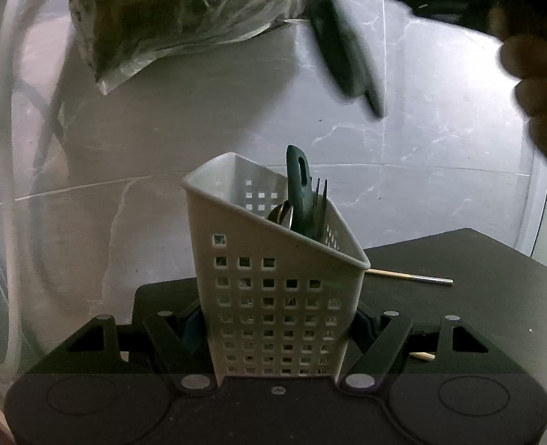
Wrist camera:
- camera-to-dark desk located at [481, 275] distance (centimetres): 35
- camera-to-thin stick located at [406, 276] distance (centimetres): 36
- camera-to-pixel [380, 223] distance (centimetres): 45
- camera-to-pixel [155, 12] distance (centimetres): 14
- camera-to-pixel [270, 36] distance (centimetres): 29
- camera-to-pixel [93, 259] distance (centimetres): 31
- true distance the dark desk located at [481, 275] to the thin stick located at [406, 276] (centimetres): 15
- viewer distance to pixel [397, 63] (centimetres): 36
